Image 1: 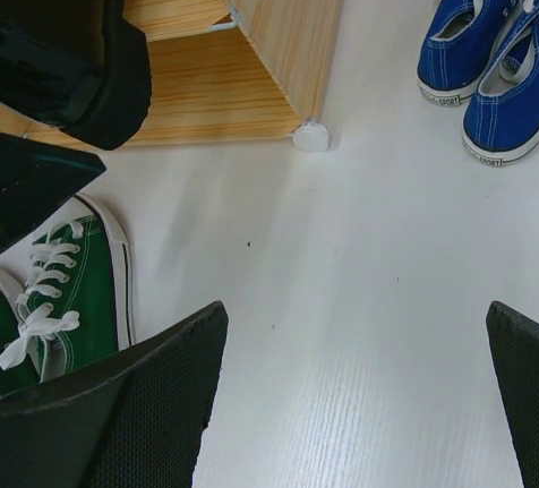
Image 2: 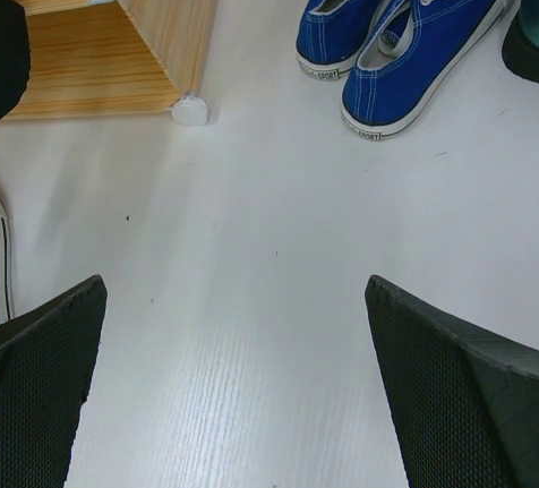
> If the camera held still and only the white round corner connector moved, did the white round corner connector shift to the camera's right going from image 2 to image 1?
yes
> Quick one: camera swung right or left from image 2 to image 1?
left
